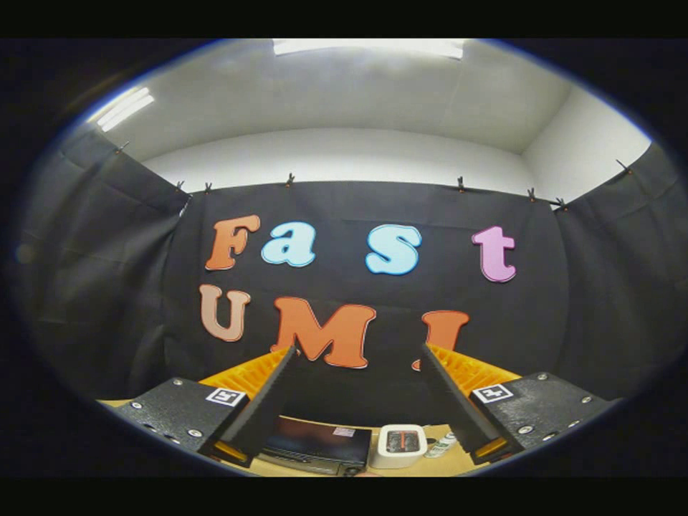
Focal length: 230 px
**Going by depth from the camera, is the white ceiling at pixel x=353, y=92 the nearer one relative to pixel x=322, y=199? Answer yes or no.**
No.

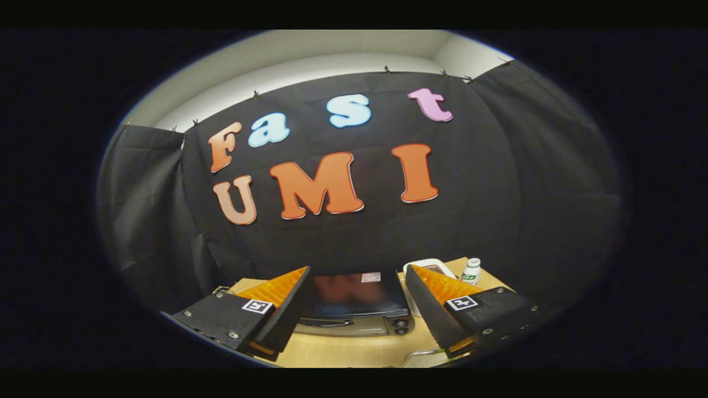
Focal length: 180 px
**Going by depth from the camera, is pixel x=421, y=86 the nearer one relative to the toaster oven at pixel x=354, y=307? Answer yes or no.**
No.

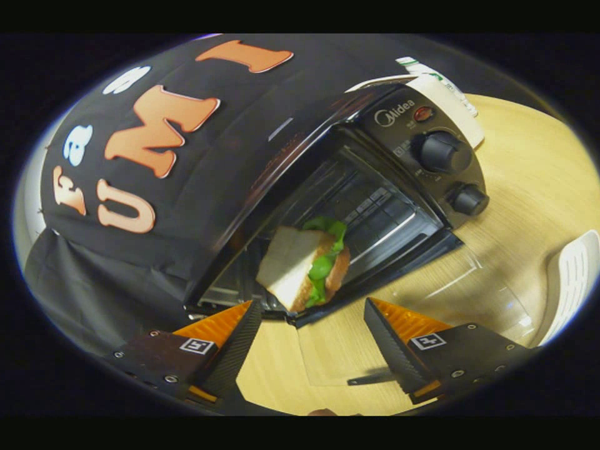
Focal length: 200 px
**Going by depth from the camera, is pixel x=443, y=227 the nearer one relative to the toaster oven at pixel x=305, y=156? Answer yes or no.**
No.

